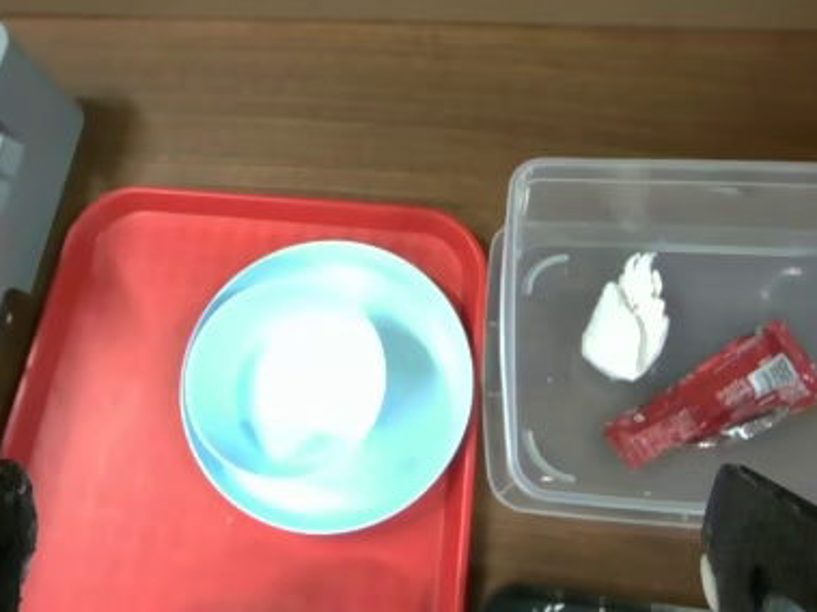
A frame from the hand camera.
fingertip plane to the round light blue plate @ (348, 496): 249 millimetres
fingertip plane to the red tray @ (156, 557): 233 millimetres
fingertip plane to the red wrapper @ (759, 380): 274 millimetres
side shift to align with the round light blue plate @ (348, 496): left by 14 millimetres
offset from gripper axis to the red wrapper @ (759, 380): right by 232 millimetres and down by 179 millimetres
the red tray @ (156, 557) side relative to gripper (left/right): left
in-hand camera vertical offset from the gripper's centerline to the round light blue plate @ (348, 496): down by 248 millimetres
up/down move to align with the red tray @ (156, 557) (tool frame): down by 282 millimetres
